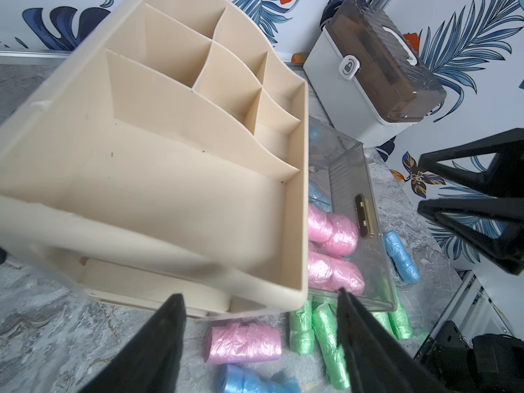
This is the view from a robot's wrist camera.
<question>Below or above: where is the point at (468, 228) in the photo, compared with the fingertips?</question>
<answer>Above</answer>
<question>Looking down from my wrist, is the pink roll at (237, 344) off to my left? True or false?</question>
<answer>True</answer>
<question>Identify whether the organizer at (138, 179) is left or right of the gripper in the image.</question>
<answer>left</answer>
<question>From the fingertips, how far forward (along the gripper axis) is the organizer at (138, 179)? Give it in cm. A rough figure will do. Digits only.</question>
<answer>7</answer>
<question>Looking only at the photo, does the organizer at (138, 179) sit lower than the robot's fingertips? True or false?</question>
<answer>False</answer>
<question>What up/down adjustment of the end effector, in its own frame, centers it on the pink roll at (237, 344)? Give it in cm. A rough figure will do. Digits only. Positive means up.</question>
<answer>-25</answer>
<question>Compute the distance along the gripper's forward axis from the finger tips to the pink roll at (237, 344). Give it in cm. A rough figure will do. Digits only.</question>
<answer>12</answer>
